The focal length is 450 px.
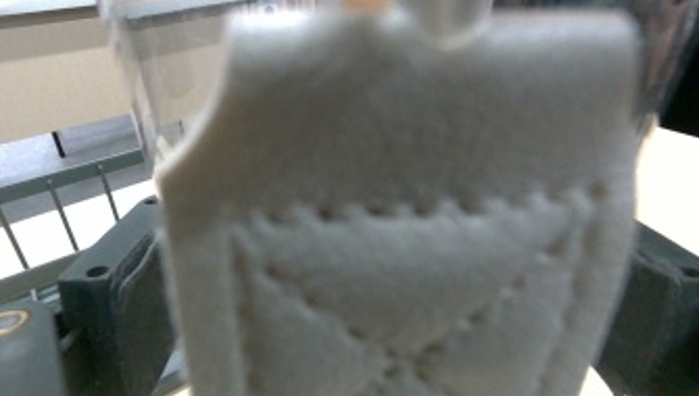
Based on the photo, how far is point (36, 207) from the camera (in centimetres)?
154.3

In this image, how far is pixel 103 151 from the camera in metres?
1.967

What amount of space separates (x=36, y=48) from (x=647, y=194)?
148.0cm

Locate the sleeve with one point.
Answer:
[410, 242]

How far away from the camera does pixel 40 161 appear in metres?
1.854

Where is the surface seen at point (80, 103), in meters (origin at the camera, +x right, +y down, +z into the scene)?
(-0.839, -0.296, 1.360)

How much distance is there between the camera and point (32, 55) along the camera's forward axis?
1230 mm

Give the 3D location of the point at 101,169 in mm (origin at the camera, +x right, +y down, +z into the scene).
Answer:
(-146, -17, 259)

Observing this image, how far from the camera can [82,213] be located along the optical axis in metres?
0.392

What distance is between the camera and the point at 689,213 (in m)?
0.392

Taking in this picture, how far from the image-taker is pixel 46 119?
1328mm

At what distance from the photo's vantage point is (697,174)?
45.0cm

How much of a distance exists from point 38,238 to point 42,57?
1.171 metres
